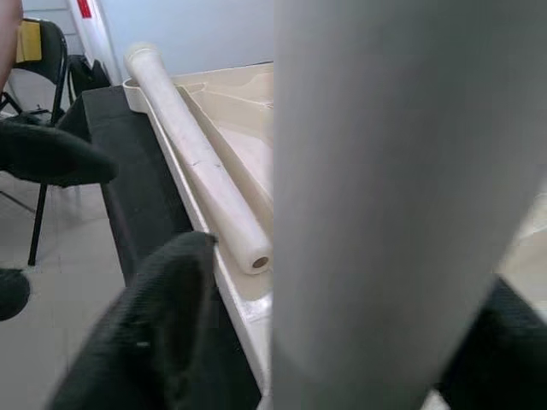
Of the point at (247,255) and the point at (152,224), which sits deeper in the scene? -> The point at (152,224).
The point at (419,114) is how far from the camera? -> 0.046 m.
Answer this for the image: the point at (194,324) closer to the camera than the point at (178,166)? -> Yes.
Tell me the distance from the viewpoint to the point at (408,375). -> 0.062 m.
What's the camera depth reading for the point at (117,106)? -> 0.443 m.
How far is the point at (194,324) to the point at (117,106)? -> 0.437 m.
